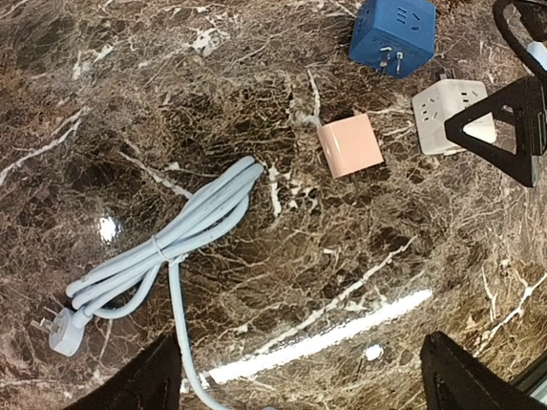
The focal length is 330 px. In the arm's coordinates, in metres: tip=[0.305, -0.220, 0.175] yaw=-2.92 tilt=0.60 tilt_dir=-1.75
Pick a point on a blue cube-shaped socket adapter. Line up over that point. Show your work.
Blue cube-shaped socket adapter: pixel (393, 36)
Where the gripper would land: (250, 277)
Gap right in the picture ≈ 0.103 m
Gap up in the picture ≈ 0.186 m
Picture right, in the arm's axes = (cos(yaw), sin(yaw)) = (cos(-2.92), sin(-2.92)) = (-0.976, -0.220)
Picture up, in the arm's axes = (-sin(yaw), cos(yaw)) = (0.220, -0.976)
Move = gap right × picture right + gap up × picture up = 0.103 × (-0.976, -0.220) + 0.186 × (0.220, -0.976) = (-0.060, -0.204) m
Goal = tip + move = (0.305, -0.220) + (-0.060, -0.204) = (0.245, -0.424) m
Distance to move = √((-0.060)² + (-0.204)²) = 0.213 m
Lined up to begin with (within 0.02 m)? 0.213 ≥ 0.02, so no
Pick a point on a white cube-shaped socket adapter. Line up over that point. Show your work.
White cube-shaped socket adapter: pixel (449, 97)
Where the gripper would land: (250, 277)
Gap right in the picture ≈ 0.154 m
Gap up in the picture ≈ 0.141 m
Picture right, in the arm's axes = (cos(yaw), sin(yaw)) = (cos(-2.92), sin(-2.92)) = (-0.976, -0.220)
Picture up, in the arm's axes = (-sin(yaw), cos(yaw)) = (0.220, -0.976)
Move = gap right × picture right + gap up × picture up = 0.154 × (-0.976, -0.220) + 0.141 × (0.220, -0.976) = (-0.119, -0.171) m
Goal = tip + move = (0.305, -0.220) + (-0.119, -0.171) = (0.186, -0.391) m
Distance to move = √((-0.119)² + (-0.171)²) = 0.208 m
Lined up to begin with (within 0.02 m)? 0.208 ≥ 0.02, so no
